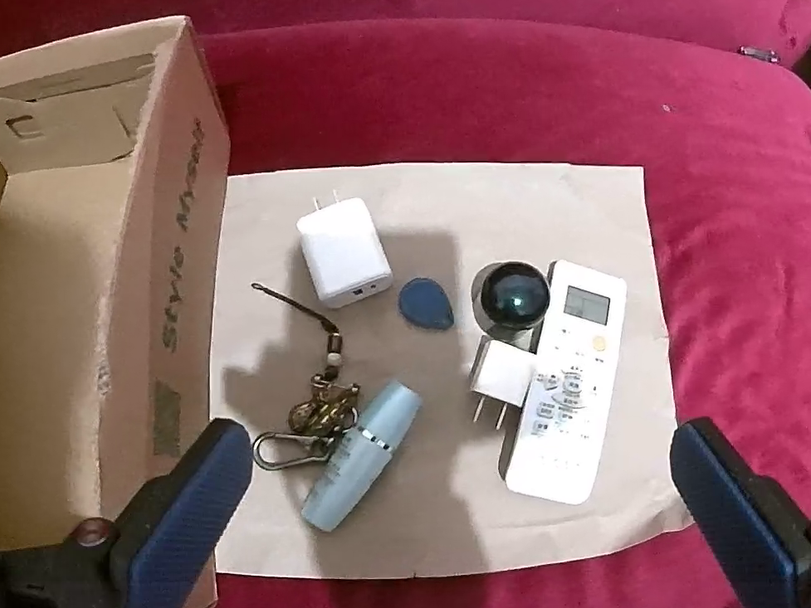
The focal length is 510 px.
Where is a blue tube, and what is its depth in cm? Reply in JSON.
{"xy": [359, 457], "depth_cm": 23.4}
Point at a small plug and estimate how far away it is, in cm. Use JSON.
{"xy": [502, 375], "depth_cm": 25.8}
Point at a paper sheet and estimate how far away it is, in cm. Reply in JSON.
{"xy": [556, 196], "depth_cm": 31.9}
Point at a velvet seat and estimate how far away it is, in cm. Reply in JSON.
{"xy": [764, 214], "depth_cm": 35.0}
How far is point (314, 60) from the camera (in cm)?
35.7
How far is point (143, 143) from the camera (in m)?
0.18
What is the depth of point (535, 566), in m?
0.24
